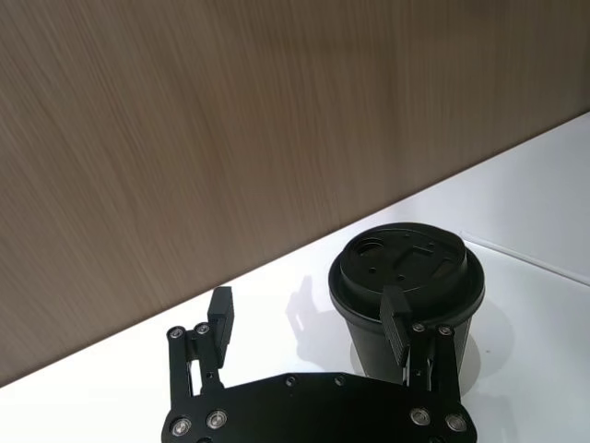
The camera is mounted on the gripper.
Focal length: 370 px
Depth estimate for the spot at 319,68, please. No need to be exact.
14 inches
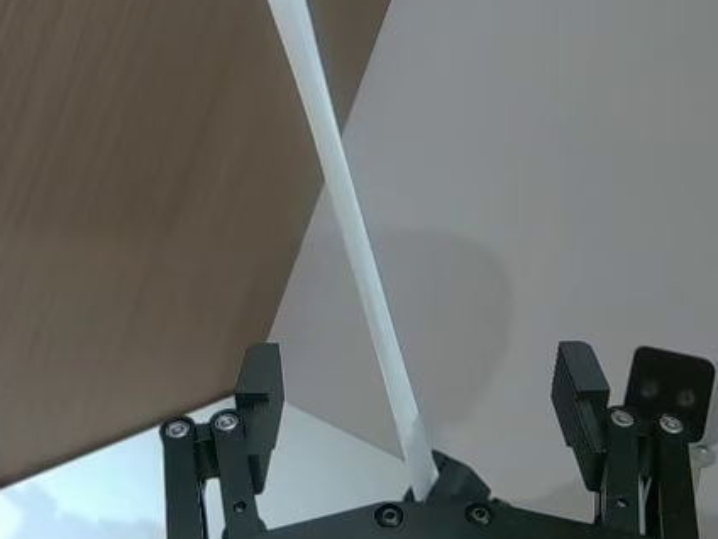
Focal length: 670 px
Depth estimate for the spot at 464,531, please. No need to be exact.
4 inches
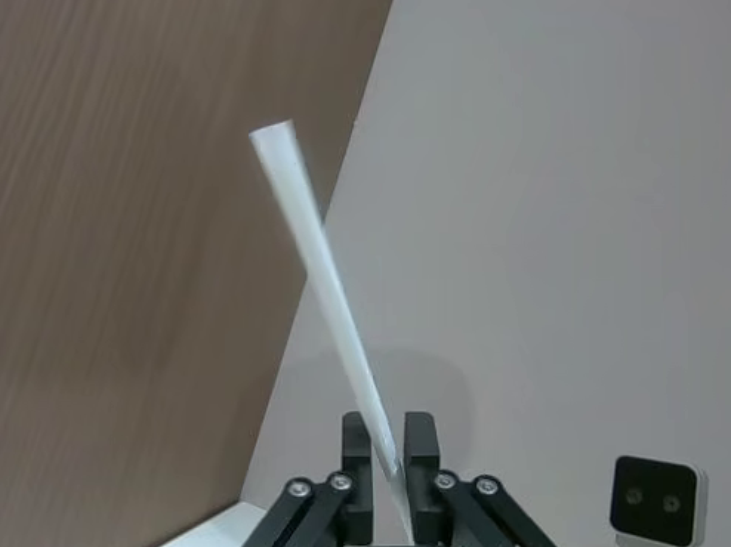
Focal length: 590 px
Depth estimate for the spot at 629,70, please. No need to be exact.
24 inches
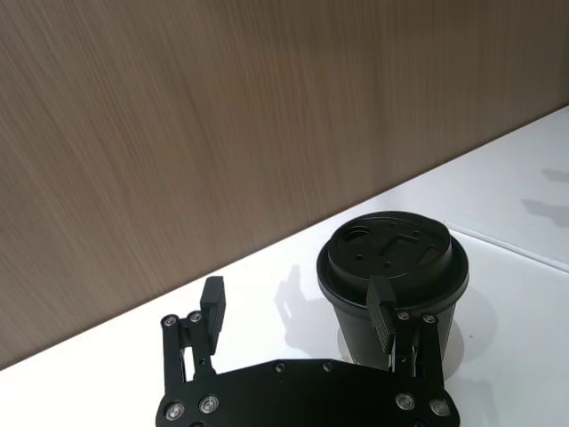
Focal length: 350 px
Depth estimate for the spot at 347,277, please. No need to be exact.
8 inches
